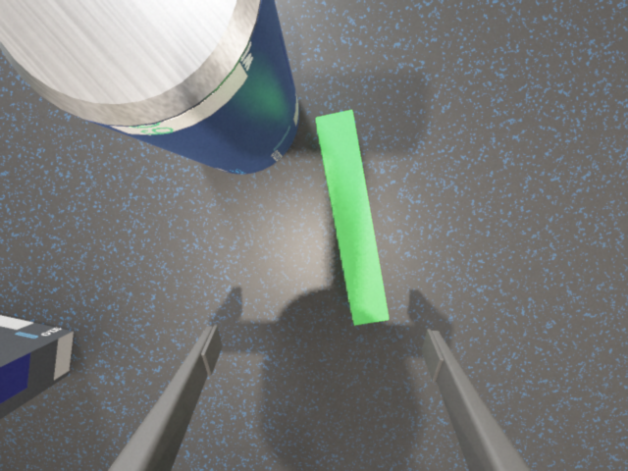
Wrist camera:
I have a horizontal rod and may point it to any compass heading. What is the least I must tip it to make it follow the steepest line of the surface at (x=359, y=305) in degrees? 0°
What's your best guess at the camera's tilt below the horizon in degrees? 84°
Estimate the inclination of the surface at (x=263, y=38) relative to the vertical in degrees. 0°
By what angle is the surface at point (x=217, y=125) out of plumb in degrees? 0°
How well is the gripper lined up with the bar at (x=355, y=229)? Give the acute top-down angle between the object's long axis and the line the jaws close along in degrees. 79°
